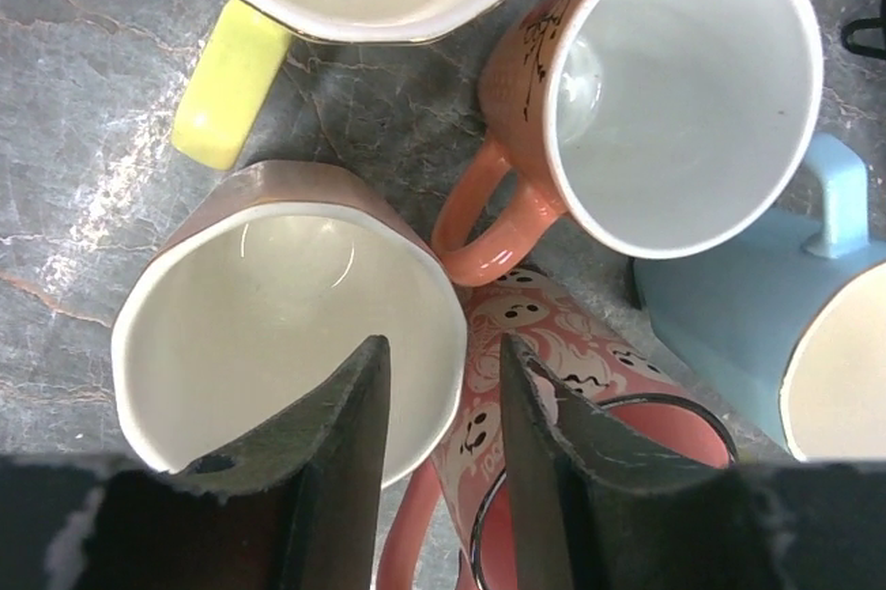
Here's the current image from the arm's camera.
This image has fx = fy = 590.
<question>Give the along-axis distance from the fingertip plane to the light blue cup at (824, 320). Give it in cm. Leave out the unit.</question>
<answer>1.9</answer>
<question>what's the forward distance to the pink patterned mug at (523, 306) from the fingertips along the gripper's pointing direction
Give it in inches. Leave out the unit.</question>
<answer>1.9</answer>
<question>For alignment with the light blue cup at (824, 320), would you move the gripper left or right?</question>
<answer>right</answer>
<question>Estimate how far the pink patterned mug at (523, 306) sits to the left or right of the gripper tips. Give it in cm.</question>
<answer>2.9 to the right</answer>
